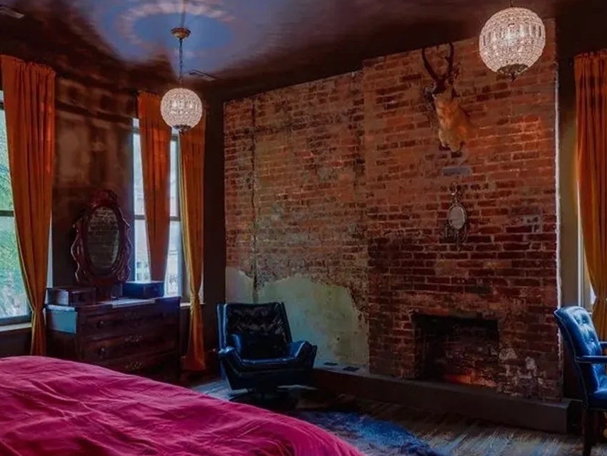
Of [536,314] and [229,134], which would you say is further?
[229,134]

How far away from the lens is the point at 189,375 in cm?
564

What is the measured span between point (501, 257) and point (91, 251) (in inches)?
138

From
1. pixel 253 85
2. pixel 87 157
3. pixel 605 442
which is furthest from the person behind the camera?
pixel 253 85

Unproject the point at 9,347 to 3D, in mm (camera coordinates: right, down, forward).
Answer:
(-2364, 963, 4321)

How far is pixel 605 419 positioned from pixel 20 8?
4.99m

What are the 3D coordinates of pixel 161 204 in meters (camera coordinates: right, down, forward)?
(-1.44, -0.23, 5.53)

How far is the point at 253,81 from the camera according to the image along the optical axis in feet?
18.8

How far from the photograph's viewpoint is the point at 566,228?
171 inches

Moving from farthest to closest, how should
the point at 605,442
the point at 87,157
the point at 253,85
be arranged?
the point at 253,85
the point at 87,157
the point at 605,442

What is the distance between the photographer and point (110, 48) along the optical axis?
4.63 metres

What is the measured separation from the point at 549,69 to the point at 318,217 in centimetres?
246

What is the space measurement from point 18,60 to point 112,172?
1.25m

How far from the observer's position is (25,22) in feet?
13.2

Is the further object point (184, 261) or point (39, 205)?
point (184, 261)

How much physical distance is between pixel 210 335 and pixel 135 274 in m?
1.22

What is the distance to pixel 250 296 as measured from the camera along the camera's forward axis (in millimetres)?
6140

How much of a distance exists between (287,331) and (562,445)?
245cm

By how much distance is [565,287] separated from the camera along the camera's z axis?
171 inches

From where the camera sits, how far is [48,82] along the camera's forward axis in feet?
15.0

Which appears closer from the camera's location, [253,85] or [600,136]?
[600,136]

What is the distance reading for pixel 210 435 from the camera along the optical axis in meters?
1.78

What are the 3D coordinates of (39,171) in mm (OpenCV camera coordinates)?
(-2174, -457, 4478)
